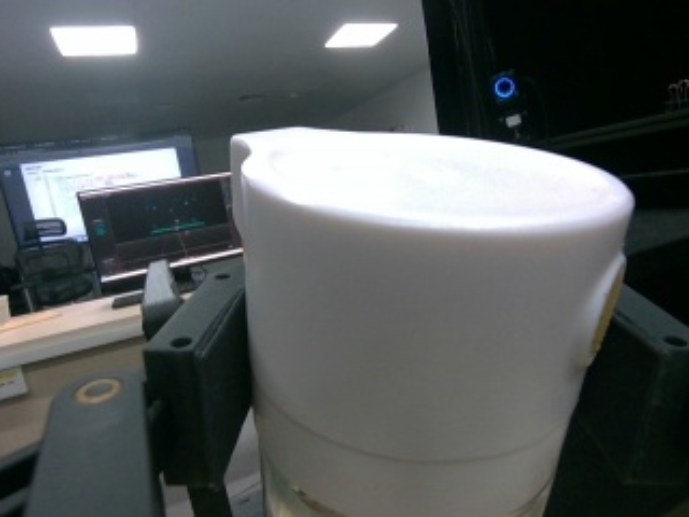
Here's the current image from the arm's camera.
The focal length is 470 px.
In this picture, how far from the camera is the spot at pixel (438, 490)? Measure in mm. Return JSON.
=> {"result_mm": 66}
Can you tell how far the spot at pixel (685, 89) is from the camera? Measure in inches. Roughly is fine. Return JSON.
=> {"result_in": 37}
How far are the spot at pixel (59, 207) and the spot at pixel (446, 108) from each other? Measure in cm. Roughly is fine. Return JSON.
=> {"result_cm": 312}
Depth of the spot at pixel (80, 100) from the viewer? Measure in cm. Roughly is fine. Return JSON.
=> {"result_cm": 433}
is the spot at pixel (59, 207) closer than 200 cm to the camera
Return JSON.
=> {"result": false}
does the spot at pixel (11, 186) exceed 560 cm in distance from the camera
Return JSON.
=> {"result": false}
